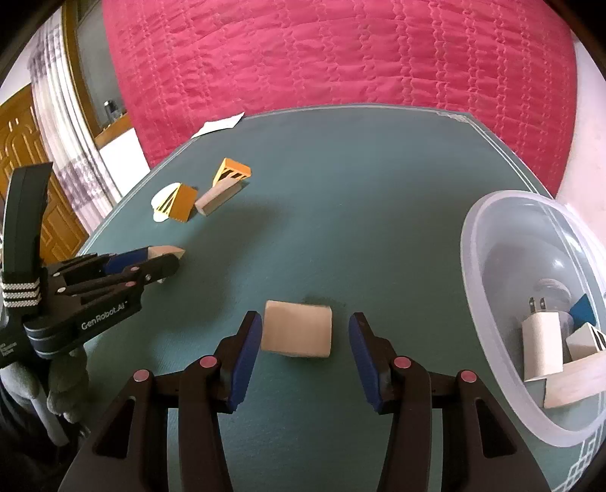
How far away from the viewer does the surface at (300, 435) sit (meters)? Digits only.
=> 0.100
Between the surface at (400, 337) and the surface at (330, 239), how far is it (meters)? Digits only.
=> 0.099
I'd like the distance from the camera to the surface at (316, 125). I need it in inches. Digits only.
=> 16.0
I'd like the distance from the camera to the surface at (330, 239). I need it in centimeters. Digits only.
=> 19.4
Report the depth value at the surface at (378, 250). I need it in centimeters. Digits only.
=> 17.8
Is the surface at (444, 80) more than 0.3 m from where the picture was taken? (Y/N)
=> Y.
